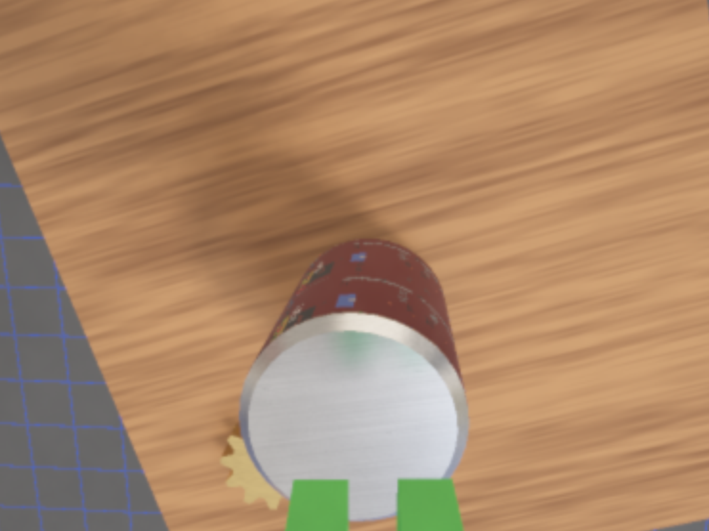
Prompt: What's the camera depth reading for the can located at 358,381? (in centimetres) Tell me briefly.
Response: Seen from the camera, the can located at 358,381 lies at a depth of 18.3 cm.

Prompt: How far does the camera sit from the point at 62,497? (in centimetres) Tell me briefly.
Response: The estimated depth of the point at 62,497 from the camera is 33.8 cm.

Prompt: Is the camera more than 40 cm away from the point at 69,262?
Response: Nope

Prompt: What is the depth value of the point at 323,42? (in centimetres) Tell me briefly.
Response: From where the picture was taken, the point at 323,42 is about 26.0 cm away.

